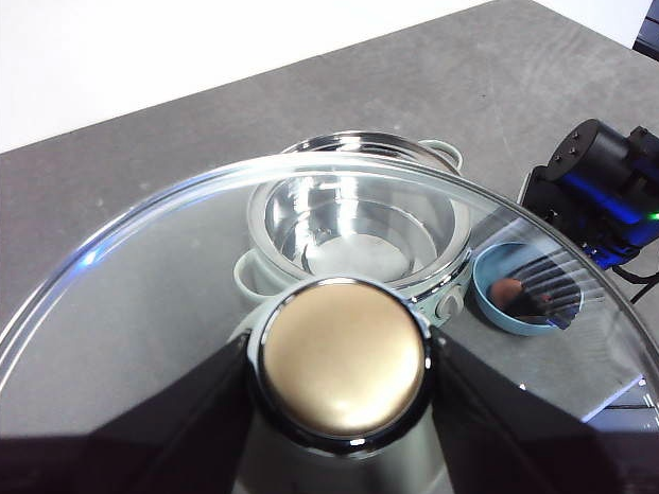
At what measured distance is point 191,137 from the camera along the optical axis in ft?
2.626

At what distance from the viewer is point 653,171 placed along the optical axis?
1.220 feet

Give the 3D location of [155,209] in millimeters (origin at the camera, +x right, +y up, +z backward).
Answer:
(-63, 14, -176)

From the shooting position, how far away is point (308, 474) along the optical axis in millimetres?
110

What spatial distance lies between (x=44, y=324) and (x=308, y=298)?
0.100 m

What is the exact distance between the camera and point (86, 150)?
0.787 metres

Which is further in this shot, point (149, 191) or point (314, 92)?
point (314, 92)

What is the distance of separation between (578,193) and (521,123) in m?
0.437

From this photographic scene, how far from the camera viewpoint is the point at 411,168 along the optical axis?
0.187m

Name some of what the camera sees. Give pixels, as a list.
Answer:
- open pale-green steamer [354,217]
- clear glass lid [154,278]

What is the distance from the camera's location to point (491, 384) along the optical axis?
95mm

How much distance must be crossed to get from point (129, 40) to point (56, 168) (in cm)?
23.0

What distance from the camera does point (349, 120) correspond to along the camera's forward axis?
817mm

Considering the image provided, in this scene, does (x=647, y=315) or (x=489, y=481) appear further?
(x=647, y=315)

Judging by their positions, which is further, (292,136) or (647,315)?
(292,136)

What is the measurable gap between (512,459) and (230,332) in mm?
500

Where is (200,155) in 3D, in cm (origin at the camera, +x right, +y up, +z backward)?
(-20.5, 14.6, -77.0)

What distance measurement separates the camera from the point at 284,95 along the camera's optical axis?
0.870 metres
